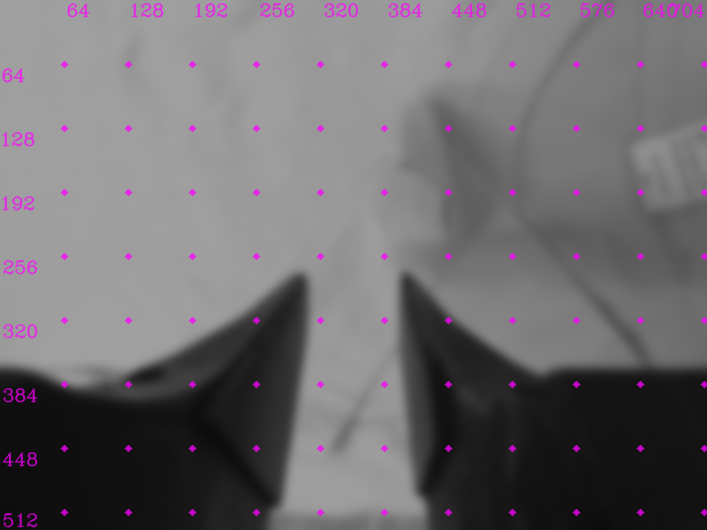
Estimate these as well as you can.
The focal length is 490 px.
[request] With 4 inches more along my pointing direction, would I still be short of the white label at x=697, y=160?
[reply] No
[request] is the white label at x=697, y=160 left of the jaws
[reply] No
